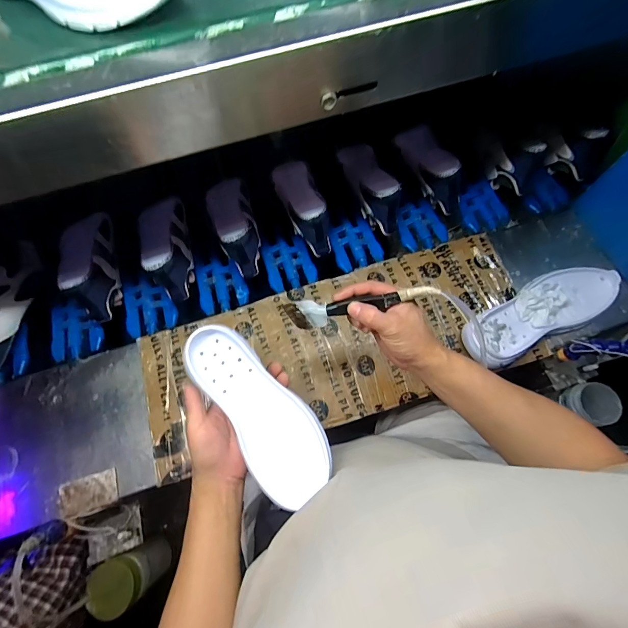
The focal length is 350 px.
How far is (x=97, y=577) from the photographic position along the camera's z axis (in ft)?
1.67

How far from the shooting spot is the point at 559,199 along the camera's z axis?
2.404 ft

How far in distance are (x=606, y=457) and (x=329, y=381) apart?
0.35 m

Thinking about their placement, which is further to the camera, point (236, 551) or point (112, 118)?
point (112, 118)

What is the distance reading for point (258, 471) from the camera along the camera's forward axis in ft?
1.31

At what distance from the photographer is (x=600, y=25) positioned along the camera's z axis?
50.8 centimetres

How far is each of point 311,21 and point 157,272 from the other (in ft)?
1.43

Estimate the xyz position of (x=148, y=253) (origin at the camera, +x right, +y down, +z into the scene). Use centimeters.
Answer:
(-28.9, -10.5, 60.2)

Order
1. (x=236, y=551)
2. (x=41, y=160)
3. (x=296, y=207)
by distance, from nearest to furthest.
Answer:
(x=236, y=551) → (x=296, y=207) → (x=41, y=160)

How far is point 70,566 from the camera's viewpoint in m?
0.66

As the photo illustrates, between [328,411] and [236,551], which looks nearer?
[236,551]

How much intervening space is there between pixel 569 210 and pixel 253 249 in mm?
636

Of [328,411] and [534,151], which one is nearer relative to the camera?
[328,411]

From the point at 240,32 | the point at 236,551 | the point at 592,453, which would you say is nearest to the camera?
the point at 240,32

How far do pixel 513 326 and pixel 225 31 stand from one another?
560 mm

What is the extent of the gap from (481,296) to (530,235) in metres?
0.18

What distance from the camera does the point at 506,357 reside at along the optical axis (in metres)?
0.54

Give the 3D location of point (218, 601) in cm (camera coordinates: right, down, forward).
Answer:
(-10.0, 30.1, 36.1)

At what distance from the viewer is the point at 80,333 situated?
65.1 cm

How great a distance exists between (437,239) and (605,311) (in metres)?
0.32

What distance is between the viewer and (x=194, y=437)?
1.374 ft

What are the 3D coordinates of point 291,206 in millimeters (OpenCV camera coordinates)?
(-42, -199, 638)

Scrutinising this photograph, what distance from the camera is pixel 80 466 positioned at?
1.770 ft
